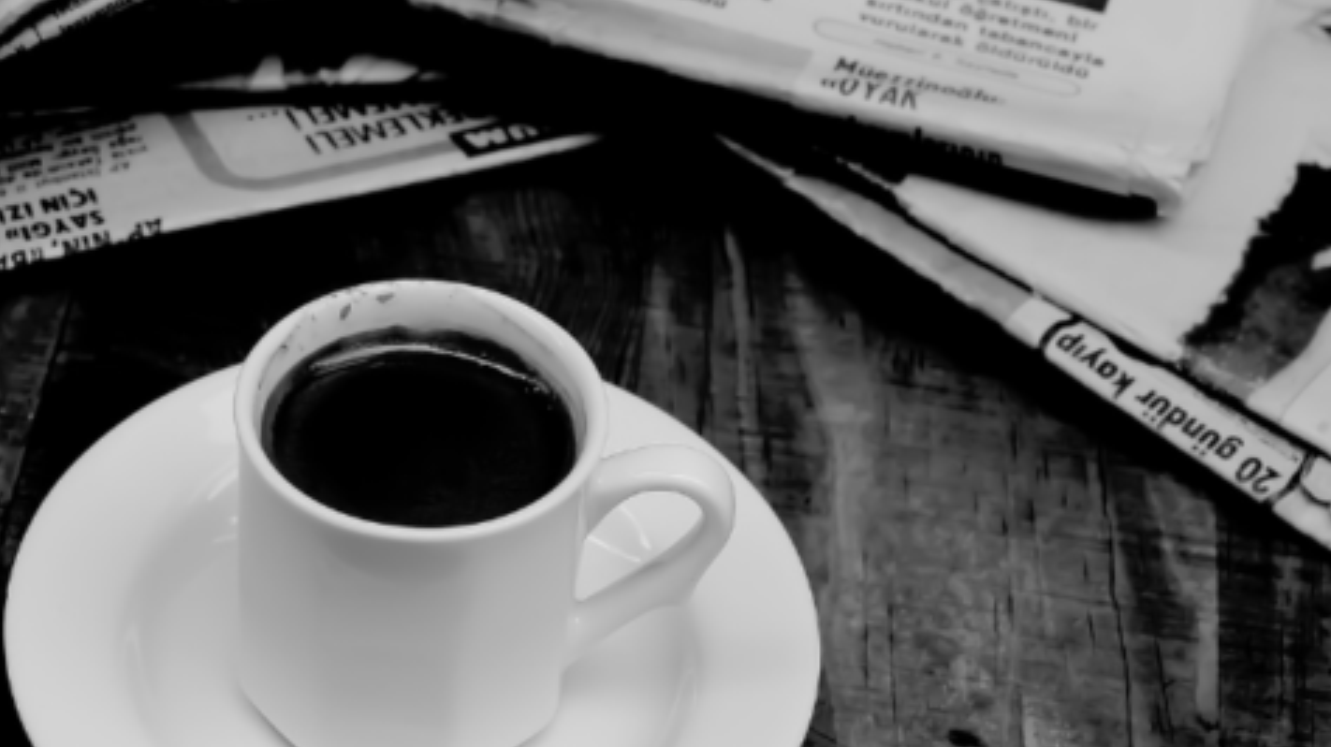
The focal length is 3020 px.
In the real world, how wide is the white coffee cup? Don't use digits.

Three inches.

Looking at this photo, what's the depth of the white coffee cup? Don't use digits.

Seventeen inches.

